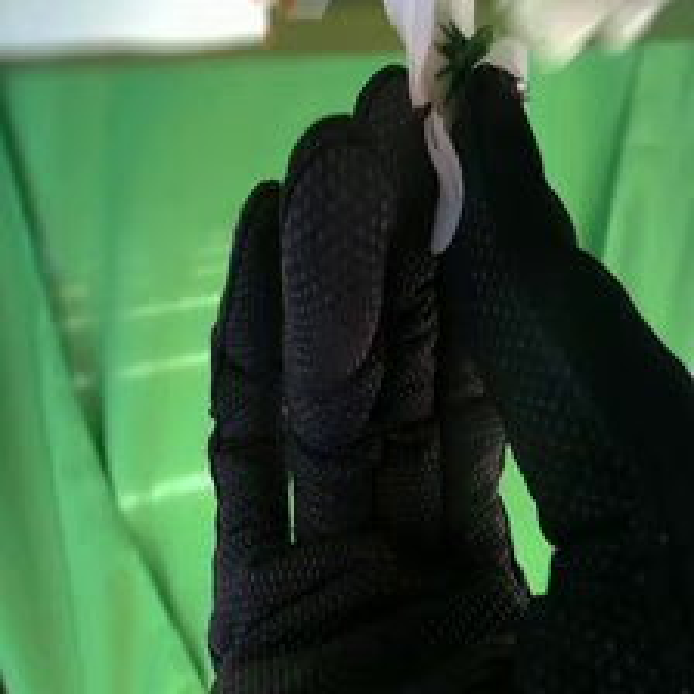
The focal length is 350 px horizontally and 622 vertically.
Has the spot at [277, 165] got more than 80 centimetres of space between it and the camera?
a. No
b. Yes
a.
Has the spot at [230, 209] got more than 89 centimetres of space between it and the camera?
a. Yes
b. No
b.
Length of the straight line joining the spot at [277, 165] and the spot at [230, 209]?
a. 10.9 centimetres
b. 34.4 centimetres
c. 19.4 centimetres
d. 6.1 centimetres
d.
